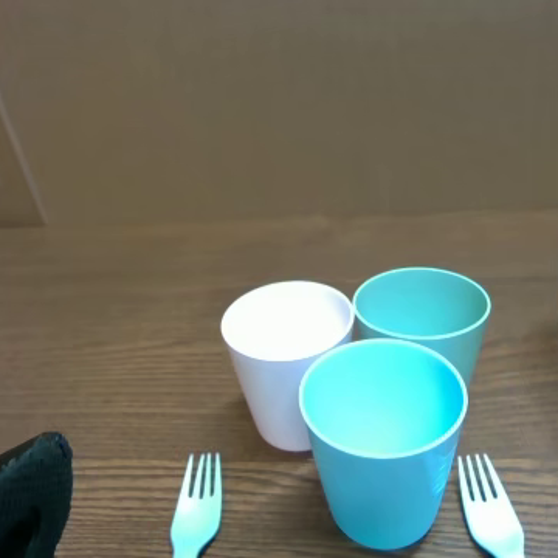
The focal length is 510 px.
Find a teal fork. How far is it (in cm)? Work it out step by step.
Location: (199, 506)
Endpoints: (178, 503), (221, 510)
Apparent size = sqrt((221 - 178)^2 + (510 - 503)^2) = 44 px
Actual size ≈ 2.4 cm
Depth = focal length * actual size / apparent size = 510 * 2.4 / 44 = 27.8 cm
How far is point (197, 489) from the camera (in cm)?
28.4
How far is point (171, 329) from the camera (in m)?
0.431
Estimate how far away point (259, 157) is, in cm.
59.0
